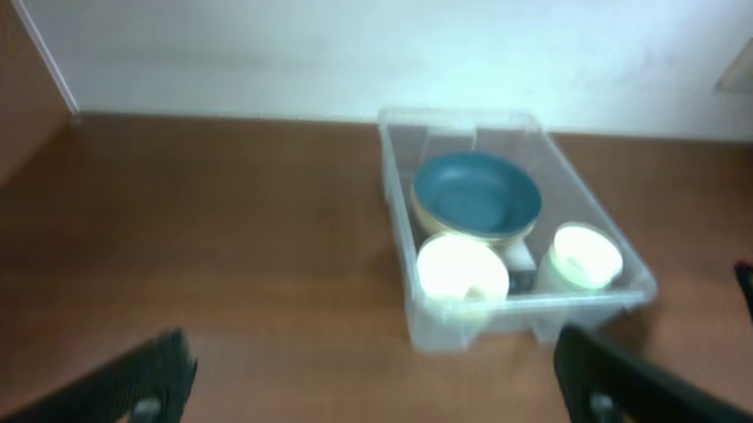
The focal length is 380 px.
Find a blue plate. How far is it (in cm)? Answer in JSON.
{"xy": [477, 193], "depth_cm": 67.1}
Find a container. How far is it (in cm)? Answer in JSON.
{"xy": [425, 133], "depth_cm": 67.4}
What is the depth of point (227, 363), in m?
0.454
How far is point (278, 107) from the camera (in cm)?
82.4
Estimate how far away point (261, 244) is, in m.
0.588
